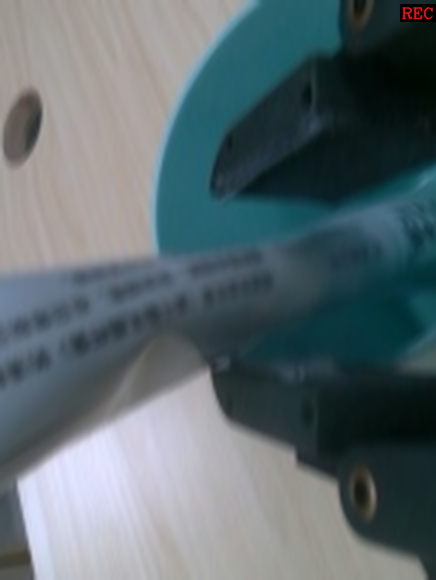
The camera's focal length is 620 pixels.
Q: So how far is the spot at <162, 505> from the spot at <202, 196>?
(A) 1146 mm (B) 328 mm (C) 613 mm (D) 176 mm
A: (D) 176 mm
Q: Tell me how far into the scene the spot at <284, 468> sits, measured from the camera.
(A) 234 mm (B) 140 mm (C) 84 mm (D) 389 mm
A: (A) 234 mm
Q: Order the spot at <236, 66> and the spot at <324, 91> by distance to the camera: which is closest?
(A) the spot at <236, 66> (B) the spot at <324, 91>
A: (B) the spot at <324, 91>
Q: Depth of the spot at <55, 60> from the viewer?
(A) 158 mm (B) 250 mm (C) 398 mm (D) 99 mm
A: (C) 398 mm
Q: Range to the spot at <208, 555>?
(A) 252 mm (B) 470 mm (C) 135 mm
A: (A) 252 mm
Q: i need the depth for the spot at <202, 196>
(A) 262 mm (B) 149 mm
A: (B) 149 mm
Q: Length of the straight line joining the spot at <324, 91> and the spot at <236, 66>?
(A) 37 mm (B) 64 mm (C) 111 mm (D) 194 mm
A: (B) 64 mm
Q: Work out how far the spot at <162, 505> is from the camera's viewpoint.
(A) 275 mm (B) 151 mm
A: (A) 275 mm
